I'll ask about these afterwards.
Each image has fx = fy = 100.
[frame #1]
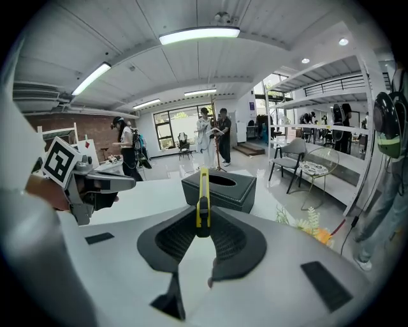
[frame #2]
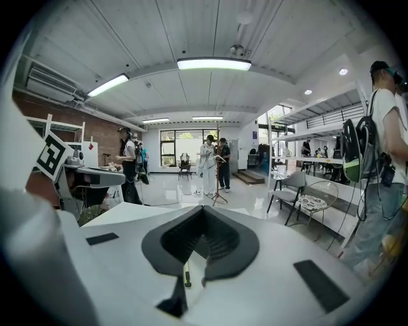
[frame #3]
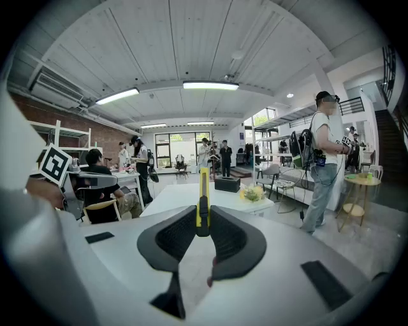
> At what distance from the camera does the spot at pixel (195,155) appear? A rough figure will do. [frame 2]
16 ft
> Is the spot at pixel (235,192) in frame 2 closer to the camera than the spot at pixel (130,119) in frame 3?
yes
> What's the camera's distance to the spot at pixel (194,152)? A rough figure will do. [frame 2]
16 ft
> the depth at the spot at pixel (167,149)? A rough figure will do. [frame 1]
17 ft
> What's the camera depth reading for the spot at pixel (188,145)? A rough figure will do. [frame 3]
16 ft
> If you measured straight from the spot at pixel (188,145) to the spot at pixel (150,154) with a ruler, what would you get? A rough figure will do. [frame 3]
10 ft
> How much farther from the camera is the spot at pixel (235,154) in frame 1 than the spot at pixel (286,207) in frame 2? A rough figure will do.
7 ft
